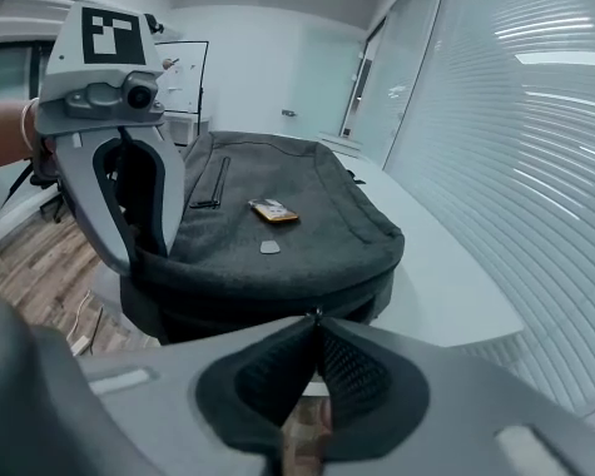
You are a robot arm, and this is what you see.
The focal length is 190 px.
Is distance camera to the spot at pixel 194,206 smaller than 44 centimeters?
Yep.
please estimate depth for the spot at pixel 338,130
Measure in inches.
102.5 inches.
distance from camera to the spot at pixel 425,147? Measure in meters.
0.581 meters.
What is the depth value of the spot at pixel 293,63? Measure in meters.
2.106 meters.
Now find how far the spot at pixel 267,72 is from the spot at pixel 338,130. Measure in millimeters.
1412 millimeters.
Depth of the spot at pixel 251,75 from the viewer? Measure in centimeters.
223.7 centimeters.
